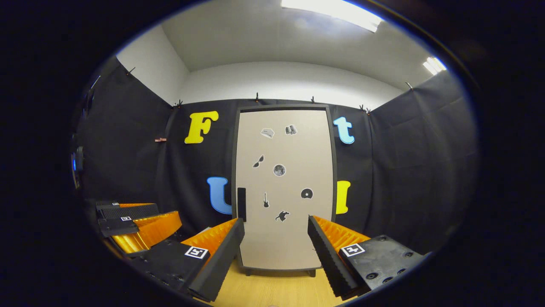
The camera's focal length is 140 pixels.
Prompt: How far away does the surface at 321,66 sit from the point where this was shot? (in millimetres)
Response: The depth is 1555 mm.

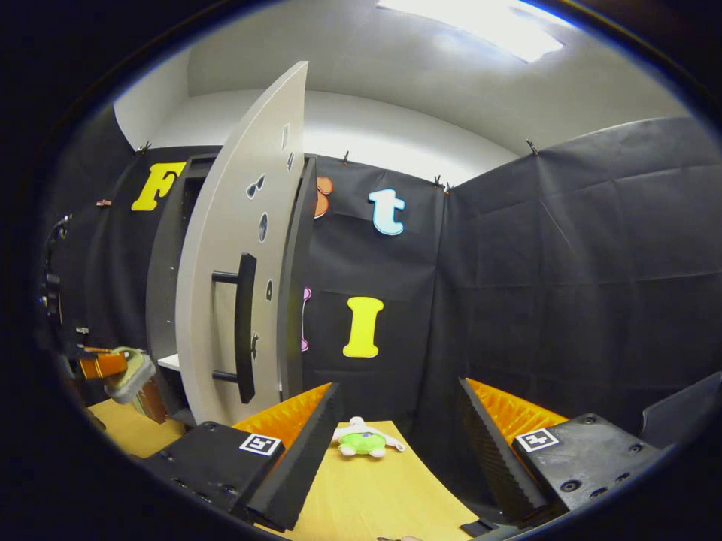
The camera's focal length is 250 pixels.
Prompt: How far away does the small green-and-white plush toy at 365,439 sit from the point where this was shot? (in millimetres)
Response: The depth is 497 mm.

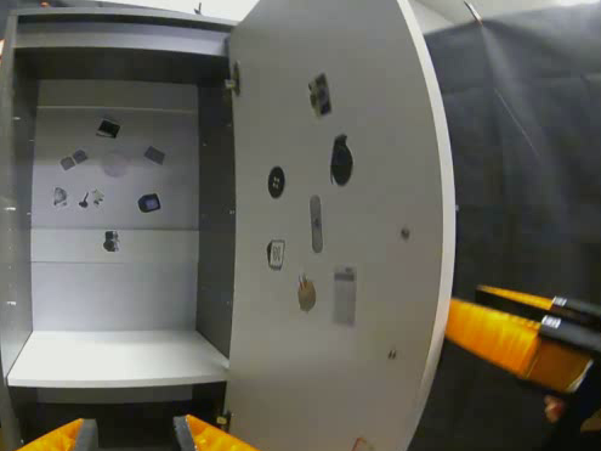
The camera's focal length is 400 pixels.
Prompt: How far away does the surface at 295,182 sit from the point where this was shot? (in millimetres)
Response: The depth is 426 mm.

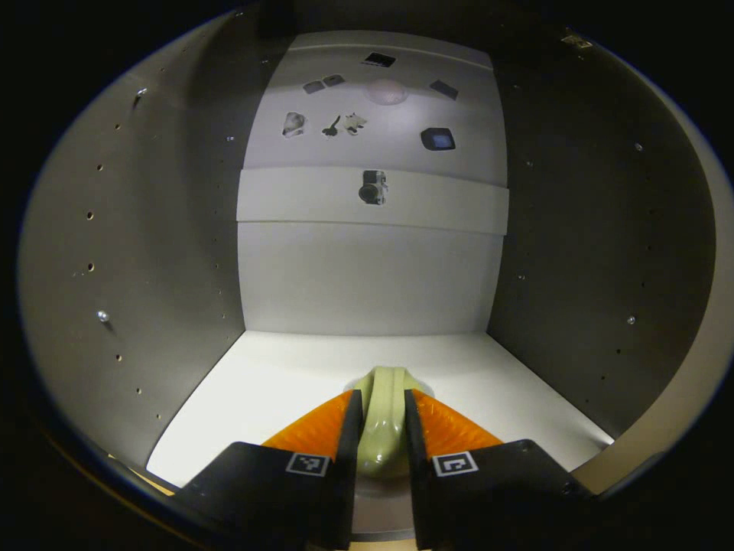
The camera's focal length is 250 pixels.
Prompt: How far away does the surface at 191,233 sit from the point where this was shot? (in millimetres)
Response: The depth is 179 mm.

